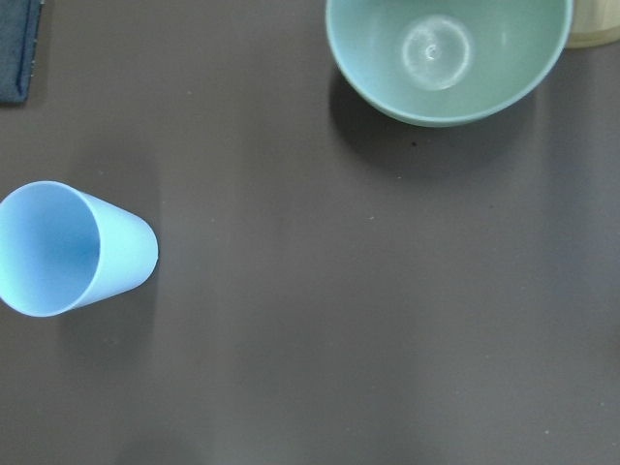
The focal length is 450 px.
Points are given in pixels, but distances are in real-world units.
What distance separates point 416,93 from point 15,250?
0.274 meters

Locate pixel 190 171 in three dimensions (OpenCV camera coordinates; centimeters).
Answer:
(-8.9, -4.4, 33.1)

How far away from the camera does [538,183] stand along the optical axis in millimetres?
291

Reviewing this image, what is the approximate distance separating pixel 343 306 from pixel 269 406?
86 millimetres

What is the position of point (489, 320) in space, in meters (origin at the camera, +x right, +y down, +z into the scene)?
(0.115, 0.058, 0.289)

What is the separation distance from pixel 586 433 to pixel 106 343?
0.329m

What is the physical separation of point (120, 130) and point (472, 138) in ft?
0.846

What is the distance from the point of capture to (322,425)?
301mm

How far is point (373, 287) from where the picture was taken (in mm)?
303

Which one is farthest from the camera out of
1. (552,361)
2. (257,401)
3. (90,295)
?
(257,401)

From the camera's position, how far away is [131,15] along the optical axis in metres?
0.349

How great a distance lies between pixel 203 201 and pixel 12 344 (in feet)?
0.616

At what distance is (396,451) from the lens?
0.292 meters

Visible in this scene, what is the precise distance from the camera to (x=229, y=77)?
0.331 metres

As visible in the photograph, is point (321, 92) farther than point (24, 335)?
No

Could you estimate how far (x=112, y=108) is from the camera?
0.346m

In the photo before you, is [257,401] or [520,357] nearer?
[520,357]

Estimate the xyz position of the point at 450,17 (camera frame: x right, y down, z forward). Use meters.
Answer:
(0.094, -0.144, 0.302)

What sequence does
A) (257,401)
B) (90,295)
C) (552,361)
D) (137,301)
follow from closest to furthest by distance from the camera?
1. (90,295)
2. (552,361)
3. (257,401)
4. (137,301)

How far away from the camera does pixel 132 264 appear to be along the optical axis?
28.9 cm

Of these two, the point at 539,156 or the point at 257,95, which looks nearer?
the point at 539,156

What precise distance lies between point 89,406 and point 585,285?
13.88 inches

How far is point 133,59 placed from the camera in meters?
0.346
